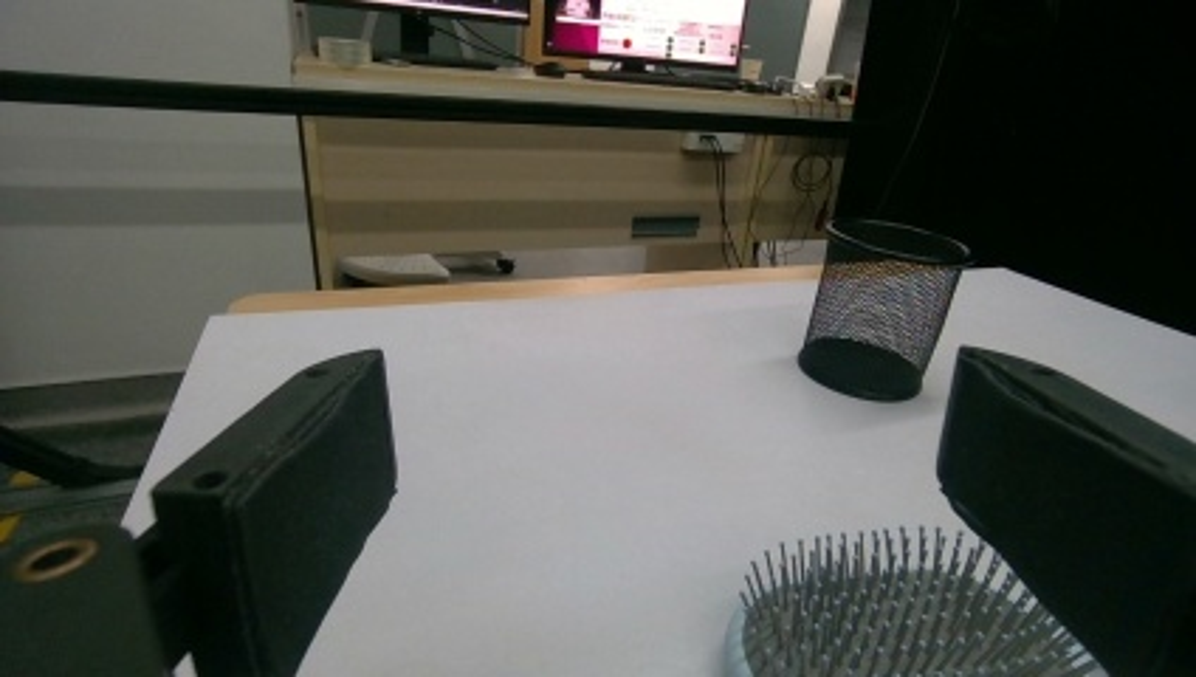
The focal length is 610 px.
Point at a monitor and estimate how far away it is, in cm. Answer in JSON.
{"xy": [684, 35], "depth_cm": 181.9}
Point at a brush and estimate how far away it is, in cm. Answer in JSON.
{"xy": [887, 605], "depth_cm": 21.5}
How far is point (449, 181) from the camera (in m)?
1.458
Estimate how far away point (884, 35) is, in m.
1.392
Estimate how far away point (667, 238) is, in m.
1.745
